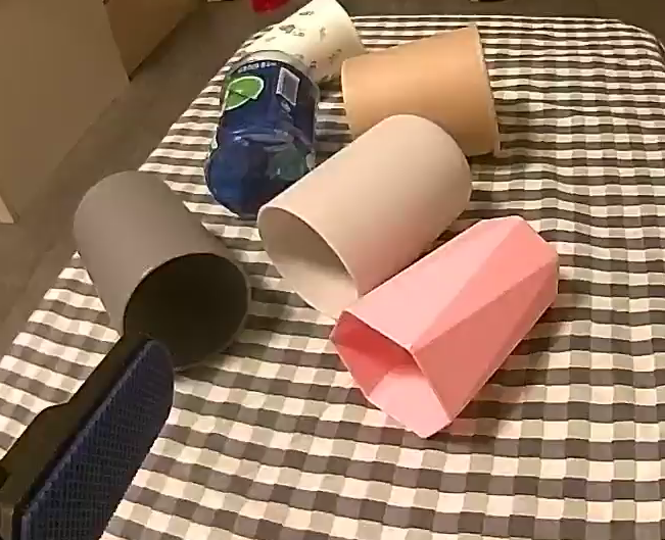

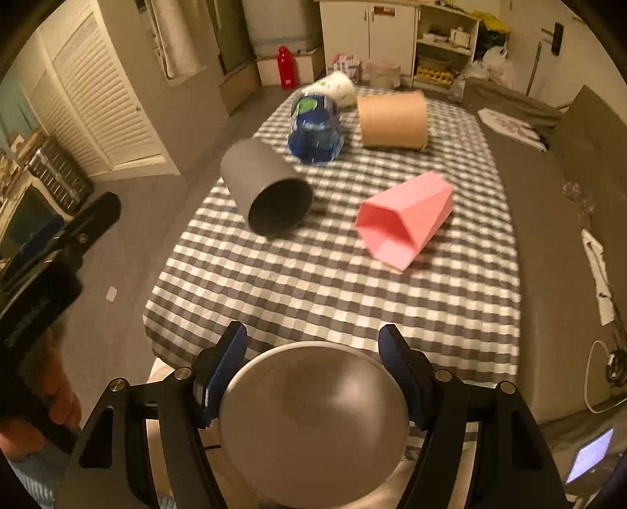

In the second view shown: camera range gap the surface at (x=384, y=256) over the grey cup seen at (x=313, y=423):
0.14 m
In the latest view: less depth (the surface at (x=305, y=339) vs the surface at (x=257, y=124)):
the surface at (x=305, y=339)
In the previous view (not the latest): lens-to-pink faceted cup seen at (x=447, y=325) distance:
0.24 m
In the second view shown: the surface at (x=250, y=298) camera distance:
0.22 m
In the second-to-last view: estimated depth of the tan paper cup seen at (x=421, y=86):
0.35 m
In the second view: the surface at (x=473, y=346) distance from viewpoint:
0.17 m
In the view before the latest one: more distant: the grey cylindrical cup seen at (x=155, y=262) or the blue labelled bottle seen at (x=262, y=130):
the blue labelled bottle
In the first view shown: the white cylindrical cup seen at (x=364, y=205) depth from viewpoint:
0.29 m
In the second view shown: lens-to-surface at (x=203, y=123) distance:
1.18 m
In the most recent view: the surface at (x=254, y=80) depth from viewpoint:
1.55 m
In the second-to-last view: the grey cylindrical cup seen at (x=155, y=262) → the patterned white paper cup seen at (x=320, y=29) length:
0.27 m
